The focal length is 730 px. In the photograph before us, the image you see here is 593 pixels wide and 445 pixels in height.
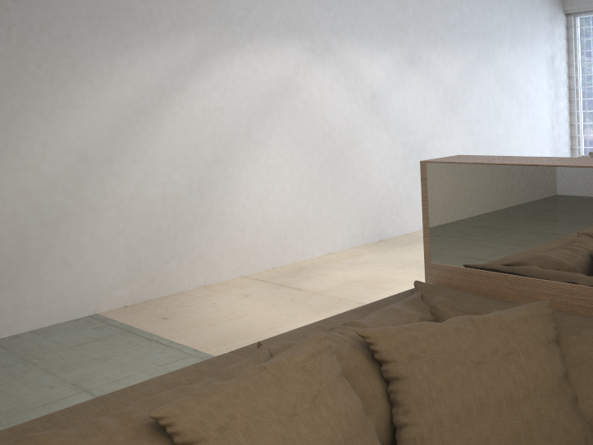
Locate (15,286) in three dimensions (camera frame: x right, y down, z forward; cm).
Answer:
(-157, 36, 405)

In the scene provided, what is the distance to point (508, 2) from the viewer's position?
296 inches

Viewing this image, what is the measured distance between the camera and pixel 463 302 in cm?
202

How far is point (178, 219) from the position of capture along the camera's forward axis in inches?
189

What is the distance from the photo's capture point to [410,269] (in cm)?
522

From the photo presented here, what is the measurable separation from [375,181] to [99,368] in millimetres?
3292

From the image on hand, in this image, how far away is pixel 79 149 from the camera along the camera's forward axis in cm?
423

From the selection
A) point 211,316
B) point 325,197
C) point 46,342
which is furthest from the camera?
point 325,197

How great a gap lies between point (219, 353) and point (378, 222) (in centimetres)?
289

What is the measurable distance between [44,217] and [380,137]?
3.08m

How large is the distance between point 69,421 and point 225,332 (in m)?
2.57

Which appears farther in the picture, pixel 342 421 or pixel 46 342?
pixel 46 342

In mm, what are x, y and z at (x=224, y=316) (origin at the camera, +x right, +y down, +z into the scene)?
(-419, 537, 4274)

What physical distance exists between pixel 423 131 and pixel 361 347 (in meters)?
5.10

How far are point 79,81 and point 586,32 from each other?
254 inches

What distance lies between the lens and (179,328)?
4.09 meters

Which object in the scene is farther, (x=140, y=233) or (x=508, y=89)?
(x=508, y=89)

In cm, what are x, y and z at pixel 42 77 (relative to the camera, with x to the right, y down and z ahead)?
(-145, -82, 401)

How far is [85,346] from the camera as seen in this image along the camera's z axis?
12.6 feet

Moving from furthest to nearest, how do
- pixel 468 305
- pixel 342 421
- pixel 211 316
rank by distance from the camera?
1. pixel 211 316
2. pixel 468 305
3. pixel 342 421

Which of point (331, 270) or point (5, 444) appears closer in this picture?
point (5, 444)

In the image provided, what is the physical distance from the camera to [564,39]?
8.45 metres

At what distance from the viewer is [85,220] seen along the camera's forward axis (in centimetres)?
431
